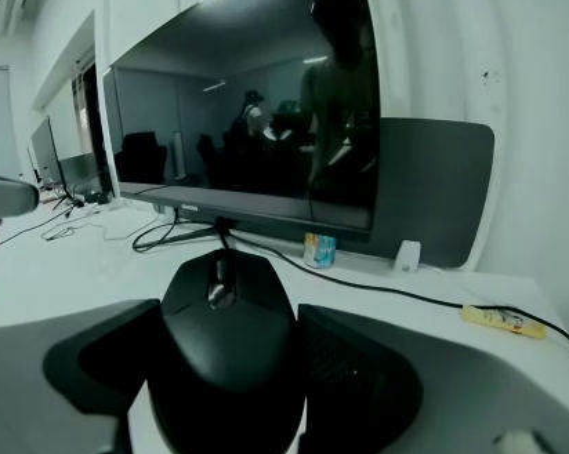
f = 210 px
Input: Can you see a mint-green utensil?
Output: no
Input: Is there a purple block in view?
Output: no
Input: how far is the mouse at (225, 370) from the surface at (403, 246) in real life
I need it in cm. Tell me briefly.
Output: The distance separating the surface at (403, 246) and the mouse at (225, 370) is roughly 36 centimetres.
